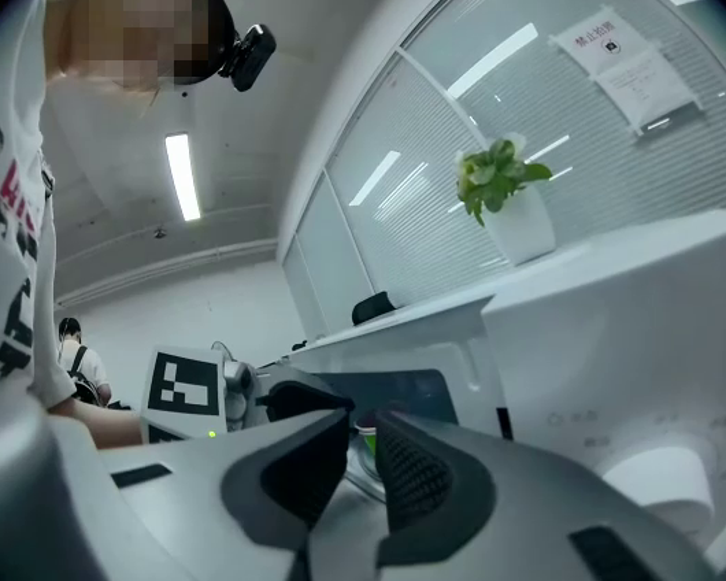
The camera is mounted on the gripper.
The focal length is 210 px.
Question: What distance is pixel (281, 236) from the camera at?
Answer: 303.8 cm

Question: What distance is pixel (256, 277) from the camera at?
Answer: 330.2 cm

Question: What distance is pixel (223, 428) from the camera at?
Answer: 11.4 cm

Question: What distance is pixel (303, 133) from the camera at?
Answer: 186.9 cm

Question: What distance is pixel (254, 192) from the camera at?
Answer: 304.9 cm

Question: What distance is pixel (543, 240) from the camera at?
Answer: 16.3 cm

